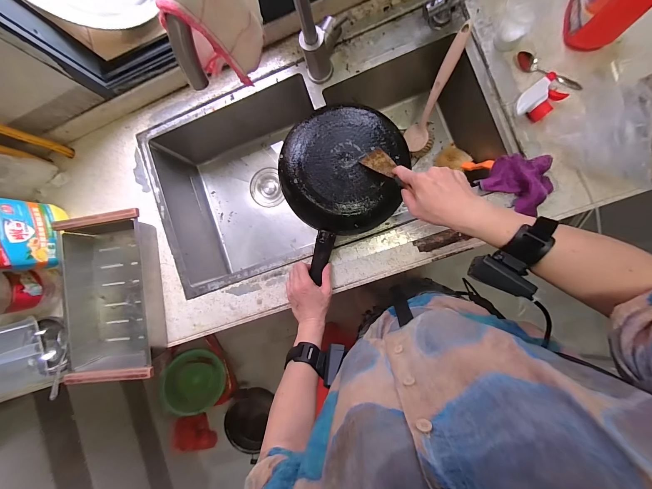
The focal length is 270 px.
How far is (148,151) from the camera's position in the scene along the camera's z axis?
2.089 ft

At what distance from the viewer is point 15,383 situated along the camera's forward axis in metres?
0.704

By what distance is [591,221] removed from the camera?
109.2 cm

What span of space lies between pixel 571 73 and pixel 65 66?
3.102 feet

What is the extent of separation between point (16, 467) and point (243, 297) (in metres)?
0.955

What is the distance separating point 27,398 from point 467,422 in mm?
1242

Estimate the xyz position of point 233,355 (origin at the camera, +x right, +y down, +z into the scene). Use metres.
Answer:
(-0.467, 0.560, 1.386)

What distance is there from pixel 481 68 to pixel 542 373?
1.884 feet

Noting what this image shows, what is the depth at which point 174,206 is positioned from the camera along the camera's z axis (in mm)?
654

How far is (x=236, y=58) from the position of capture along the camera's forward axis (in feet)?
1.040

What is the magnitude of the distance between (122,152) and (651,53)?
3.592 ft

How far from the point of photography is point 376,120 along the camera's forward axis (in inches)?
20.34

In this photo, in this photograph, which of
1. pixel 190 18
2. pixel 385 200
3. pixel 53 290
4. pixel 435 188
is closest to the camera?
pixel 190 18

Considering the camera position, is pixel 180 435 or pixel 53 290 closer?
pixel 53 290

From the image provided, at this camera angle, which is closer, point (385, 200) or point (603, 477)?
point (603, 477)

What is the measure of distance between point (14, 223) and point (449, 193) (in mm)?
792

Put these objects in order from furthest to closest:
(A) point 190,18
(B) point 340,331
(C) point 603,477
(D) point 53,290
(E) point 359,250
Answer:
1. (B) point 340,331
2. (D) point 53,290
3. (E) point 359,250
4. (A) point 190,18
5. (C) point 603,477

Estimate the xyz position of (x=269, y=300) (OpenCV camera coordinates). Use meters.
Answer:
(-0.122, 0.120, 0.589)

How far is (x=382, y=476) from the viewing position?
0.200 meters

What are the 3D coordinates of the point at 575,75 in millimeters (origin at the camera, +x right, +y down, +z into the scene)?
(471, -319, 517)

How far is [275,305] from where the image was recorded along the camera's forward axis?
1.924ft

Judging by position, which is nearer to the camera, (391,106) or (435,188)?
(435,188)

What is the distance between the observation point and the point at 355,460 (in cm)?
22.9
